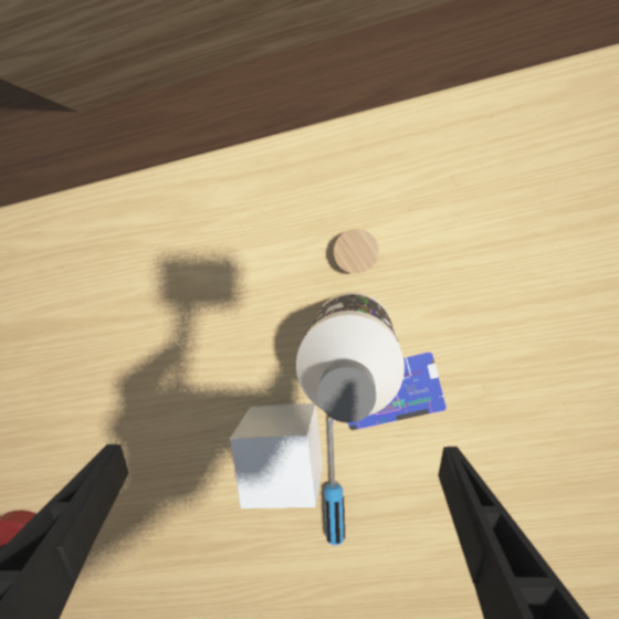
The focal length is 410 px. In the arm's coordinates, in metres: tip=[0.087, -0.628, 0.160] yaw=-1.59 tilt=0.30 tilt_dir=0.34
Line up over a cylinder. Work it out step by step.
Cylinder: at (356, 251)
Where the gripper would land: (320, 349)
Gap right in the picture ≈ 0.018 m
Gap up in the picture ≈ 0.051 m
Picture right, in the arm's axes = (cos(yaw), sin(yaw)) = (cos(-1.59), sin(-1.59)) = (-0.019, -1.000)
Picture up, in the arm's axes = (-sin(yaw), cos(yaw)) = (1.000, -0.019)
Move = gap right × picture right + gap up × picture up = 0.018 × (-0.019, -1.000) + 0.051 × (1.000, -0.019) = (0.051, -0.019) m
Target = tip + move = (0.087, -0.628) + (0.051, -0.019) = (0.138, -0.647) m
Length of the move = √(0.051² + (-0.019)²) = 0.054 m
Lined up before moving (within 0.02 m)? 0.054 ≥ 0.02, so no
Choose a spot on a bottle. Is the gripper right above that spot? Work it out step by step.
Bottle: at (350, 357)
Where the gripper would land: (320, 349)
Gap right in the picture ≈ 0.017 m
Gap up in the picture ≈ -0.002 m
Picture right, in the arm's axes = (cos(yaw), sin(yaw)) = (cos(-1.59), sin(-1.59)) = (-0.019, -1.000)
Picture up, in the arm's axes = (-sin(yaw), cos(yaw)) = (1.000, -0.019)
Move = gap right × picture right + gap up × picture up = 0.017 × (-0.019, -1.000) + (-0.002) × (1.000, -0.019) = (-0.002, -0.017) m
Target = tip + move = (0.087, -0.628) + (-0.002, -0.017) = (0.085, -0.645) m
Length of the move = √((-0.002)² + (-0.017)²) = 0.017 m
Lined up (within 0.02 m)? 0.017 < 0.02, so yes
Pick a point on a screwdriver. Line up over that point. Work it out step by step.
Screwdriver: at (334, 501)
Where the gripper would land: (320, 349)
Gap right in the picture ≈ 0.003 m
Gap up in the picture ≈ -0.167 m
Picture right, in the arm's axes = (cos(yaw), sin(yaw)) = (cos(-1.59), sin(-1.59)) = (-0.019, -1.000)
Picture up, in the arm's axes = (-sin(yaw), cos(yaw)) = (1.000, -0.019)
Move = gap right × picture right + gap up × picture up = 0.003 × (-0.019, -1.000) + (-0.167) × (1.000, -0.019) = (-0.167, 0.000) m
Target = tip + move = (0.087, -0.628) + (-0.167, 0.000) = (-0.080, -0.628) m
Length of the move = √((-0.167)² + 0.000²) = 0.167 m
Lined up before moving (within 0.02 m)? 0.167 ≥ 0.02, so no
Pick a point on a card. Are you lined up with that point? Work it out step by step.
Card: at (411, 394)
Where the gripper would land: (320, 349)
Gap right in the picture ≈ 0.067 m
Gap up in the picture ≈ -0.071 m
Picture right, in the arm's axes = (cos(yaw), sin(yaw)) = (cos(-1.59), sin(-1.59)) = (-0.019, -1.000)
Picture up, in the arm's axes = (-sin(yaw), cos(yaw)) = (1.000, -0.019)
Move = gap right × picture right + gap up × picture up = 0.067 × (-0.019, -1.000) + (-0.071) × (1.000, -0.019) = (-0.072, -0.066) m
Target = tip + move = (0.087, -0.628) + (-0.072, -0.066) = (0.015, -0.694) m
Length of the move = √((-0.072)² + (-0.066)²) = 0.098 m
Lined up (within 0.02 m)? 0.098 ≥ 0.02, so no
